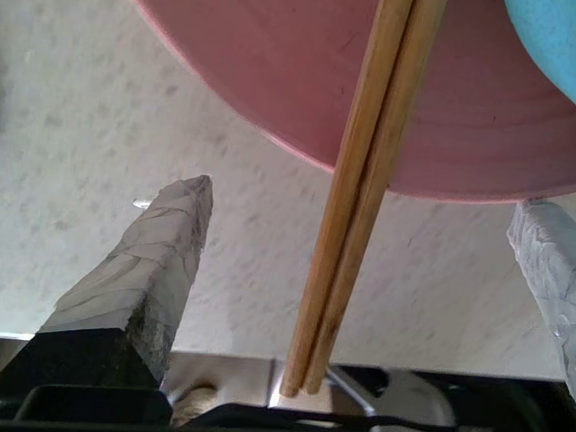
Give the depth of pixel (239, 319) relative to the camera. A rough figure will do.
20 cm
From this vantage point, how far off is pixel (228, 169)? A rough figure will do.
15 cm
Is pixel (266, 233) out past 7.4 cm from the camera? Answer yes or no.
Yes
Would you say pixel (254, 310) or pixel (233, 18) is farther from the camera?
Pixel (254, 310)
